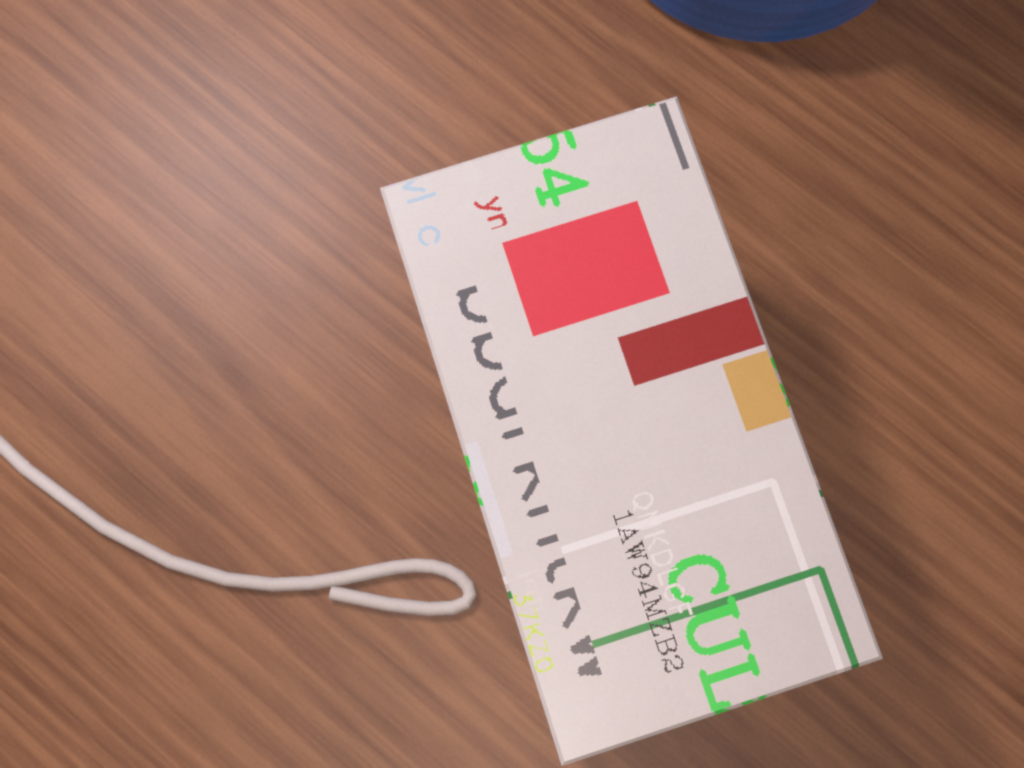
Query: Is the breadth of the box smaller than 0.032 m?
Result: No.
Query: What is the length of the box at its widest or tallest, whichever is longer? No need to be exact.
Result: 0.12 m.
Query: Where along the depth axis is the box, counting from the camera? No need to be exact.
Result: 0.22 m.
